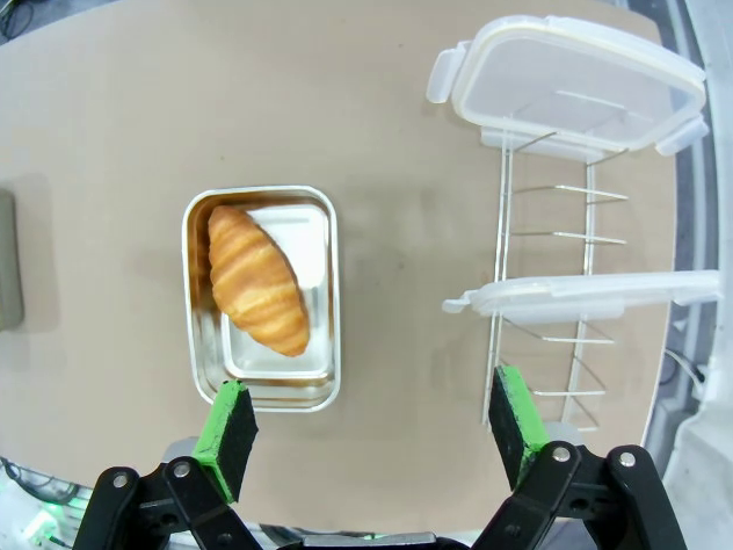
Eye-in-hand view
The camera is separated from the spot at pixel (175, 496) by 8.0 cm.
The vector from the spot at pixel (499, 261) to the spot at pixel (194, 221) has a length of 27.2 cm.
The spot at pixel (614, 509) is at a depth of 7.8 cm.
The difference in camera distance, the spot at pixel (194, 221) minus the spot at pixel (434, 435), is -6.9 cm.
